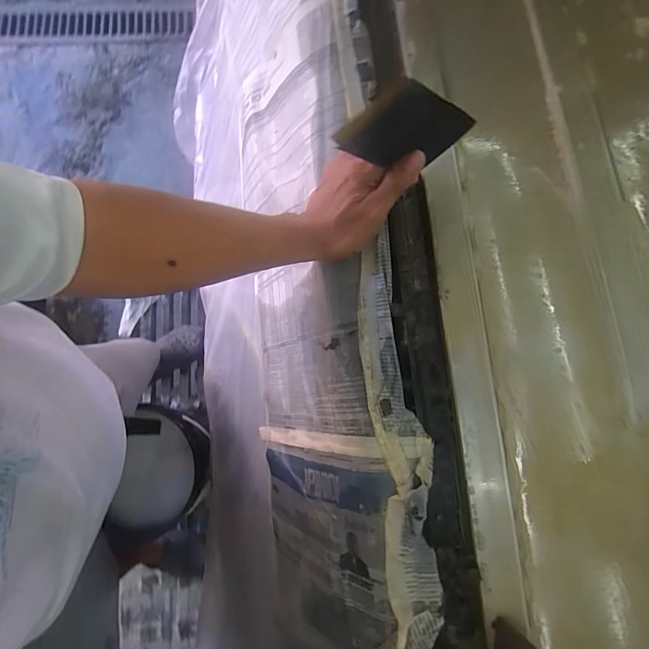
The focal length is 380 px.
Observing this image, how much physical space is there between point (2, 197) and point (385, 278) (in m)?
0.291

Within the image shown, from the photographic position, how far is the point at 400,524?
339mm

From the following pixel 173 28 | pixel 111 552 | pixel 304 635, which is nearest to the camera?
pixel 304 635

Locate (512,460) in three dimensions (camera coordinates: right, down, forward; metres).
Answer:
(0.170, 0.124, 0.348)

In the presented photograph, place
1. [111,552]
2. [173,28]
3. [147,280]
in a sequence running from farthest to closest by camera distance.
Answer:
[173,28] > [111,552] > [147,280]

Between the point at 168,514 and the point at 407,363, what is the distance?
2.565ft

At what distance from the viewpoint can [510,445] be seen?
13.81 inches

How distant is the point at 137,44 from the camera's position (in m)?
2.117

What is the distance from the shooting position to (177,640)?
44.24 inches

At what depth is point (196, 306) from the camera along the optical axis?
4.158 feet

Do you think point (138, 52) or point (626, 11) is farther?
point (138, 52)

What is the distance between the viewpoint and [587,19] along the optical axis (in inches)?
17.02

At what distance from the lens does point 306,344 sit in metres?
0.440

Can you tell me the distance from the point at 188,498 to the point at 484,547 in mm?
755

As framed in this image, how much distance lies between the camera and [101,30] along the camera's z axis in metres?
2.108

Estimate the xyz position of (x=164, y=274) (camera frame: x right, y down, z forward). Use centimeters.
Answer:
(-13.4, -4.2, 32.3)

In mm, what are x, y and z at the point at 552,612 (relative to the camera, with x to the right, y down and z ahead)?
(193, 243, 324)

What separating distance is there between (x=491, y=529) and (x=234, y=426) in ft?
1.788

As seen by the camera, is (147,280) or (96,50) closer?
(147,280)

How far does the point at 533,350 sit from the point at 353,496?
21.9 centimetres

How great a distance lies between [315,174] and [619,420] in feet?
1.259

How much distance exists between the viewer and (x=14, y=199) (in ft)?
0.818

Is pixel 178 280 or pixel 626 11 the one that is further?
pixel 626 11
